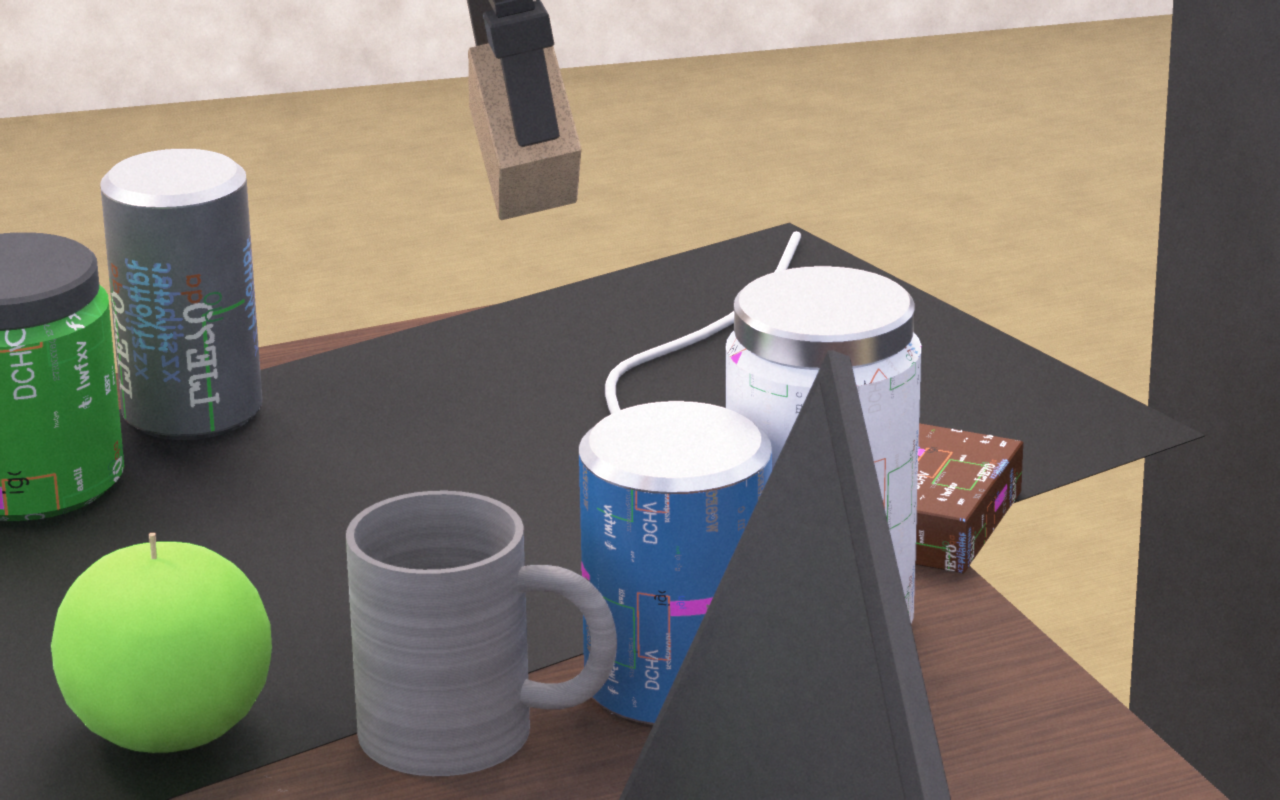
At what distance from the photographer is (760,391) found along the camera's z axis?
122.1 centimetres

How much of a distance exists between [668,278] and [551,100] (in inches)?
16.24

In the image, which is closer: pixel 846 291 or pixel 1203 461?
pixel 846 291

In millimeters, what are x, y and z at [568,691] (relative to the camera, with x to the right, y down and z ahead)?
(-27, 111, 1199)

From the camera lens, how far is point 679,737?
104.6cm

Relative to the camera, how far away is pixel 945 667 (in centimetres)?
126.5

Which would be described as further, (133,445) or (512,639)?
(133,445)

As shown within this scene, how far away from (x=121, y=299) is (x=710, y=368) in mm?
286

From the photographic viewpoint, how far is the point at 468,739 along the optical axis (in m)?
1.191

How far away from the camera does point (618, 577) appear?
1200 mm

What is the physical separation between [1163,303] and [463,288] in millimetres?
1934

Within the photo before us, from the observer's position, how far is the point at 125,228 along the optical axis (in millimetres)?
1417

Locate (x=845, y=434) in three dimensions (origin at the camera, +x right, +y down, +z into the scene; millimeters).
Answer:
(64, 11, 974)

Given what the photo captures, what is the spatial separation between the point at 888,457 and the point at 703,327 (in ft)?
1.141

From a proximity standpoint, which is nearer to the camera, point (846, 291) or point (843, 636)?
point (843, 636)

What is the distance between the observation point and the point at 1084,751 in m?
1.207

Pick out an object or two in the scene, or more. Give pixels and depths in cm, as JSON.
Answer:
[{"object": "can", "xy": [182, 293], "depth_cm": 142.4}]

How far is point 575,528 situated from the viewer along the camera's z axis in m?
1.376
